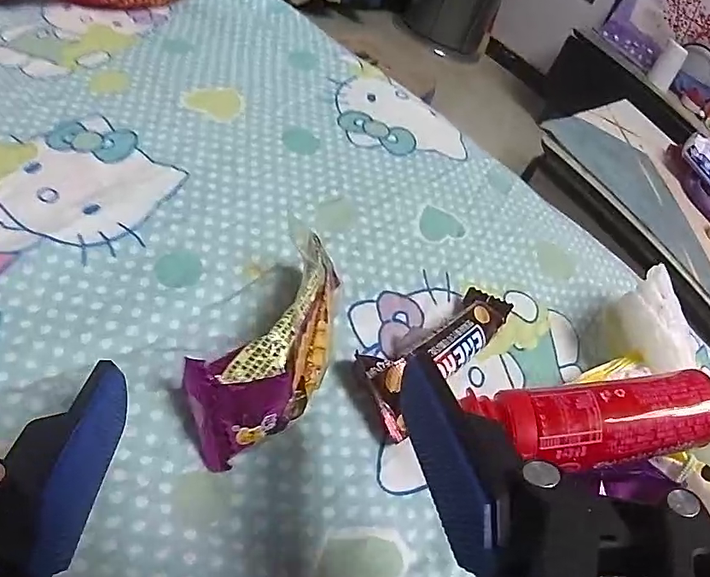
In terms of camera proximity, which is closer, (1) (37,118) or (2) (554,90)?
(1) (37,118)

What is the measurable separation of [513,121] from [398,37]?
23.74 inches

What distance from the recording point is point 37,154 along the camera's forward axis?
7.11 inches

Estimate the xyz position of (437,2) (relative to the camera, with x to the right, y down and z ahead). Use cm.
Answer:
(40.2, -121.2, 201.8)

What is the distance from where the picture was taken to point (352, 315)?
0.636ft

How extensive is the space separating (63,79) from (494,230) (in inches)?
9.23

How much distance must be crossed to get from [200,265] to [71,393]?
0.220ft

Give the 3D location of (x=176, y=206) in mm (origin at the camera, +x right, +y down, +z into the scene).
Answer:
(-69, -31, 193)

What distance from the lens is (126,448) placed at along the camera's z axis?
128 mm

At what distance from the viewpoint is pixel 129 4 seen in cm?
28.2

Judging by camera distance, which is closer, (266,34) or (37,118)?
(37,118)

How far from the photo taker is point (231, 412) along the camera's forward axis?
0.430 feet

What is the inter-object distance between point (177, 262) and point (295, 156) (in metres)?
0.093

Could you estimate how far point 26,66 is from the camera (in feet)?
0.704

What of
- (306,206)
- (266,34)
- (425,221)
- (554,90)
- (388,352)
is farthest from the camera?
(554,90)

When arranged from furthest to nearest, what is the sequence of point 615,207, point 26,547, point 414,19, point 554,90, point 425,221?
point 414,19 → point 554,90 → point 615,207 → point 425,221 → point 26,547

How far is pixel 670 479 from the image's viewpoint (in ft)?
0.505

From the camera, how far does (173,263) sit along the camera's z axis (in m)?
0.175

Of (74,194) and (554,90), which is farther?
(554,90)

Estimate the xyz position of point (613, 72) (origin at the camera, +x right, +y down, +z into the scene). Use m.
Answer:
(0.978, -0.743, 1.635)

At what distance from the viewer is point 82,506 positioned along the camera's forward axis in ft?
0.259

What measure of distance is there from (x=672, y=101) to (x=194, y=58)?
1.939 metres

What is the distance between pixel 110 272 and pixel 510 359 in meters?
0.159
